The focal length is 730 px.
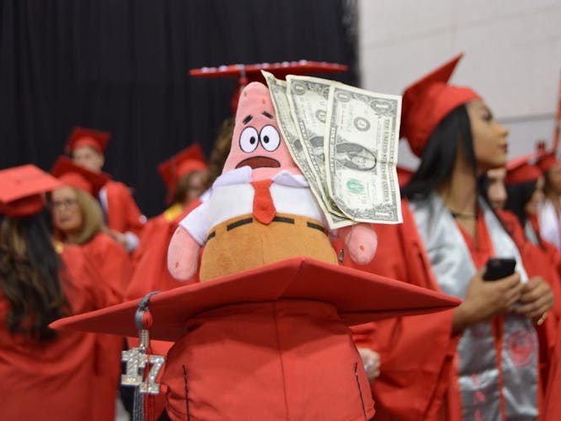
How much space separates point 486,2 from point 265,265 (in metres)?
6.84

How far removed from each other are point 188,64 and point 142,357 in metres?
6.68

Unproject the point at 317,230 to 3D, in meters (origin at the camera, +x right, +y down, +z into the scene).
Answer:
(0.08, 0.04, 1.50)

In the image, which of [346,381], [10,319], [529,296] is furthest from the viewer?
[10,319]

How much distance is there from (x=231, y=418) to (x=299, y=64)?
0.98m

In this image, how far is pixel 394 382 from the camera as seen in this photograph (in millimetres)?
2188

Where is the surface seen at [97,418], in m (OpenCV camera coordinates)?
(-0.84, 0.95, 3.34)

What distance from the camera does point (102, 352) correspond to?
3357mm

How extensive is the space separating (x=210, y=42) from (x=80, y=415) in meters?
5.52

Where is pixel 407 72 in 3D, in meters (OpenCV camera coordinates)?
(1.42, -1.54, 8.16)

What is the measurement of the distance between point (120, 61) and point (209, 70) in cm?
559

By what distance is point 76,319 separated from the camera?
140 centimetres

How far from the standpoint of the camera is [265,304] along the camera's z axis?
1.40 meters

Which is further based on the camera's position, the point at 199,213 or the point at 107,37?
the point at 107,37

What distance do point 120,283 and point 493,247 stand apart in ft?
7.63

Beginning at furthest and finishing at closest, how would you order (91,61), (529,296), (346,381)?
(91,61) → (529,296) → (346,381)

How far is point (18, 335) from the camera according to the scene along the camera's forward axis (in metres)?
2.92

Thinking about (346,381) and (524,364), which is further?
(524,364)

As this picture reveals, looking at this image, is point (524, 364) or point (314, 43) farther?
point (314, 43)

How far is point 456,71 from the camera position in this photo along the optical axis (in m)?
7.69

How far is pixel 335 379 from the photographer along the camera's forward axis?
140 cm

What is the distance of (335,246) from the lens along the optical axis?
1.63 meters

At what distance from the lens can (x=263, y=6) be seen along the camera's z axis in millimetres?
8186
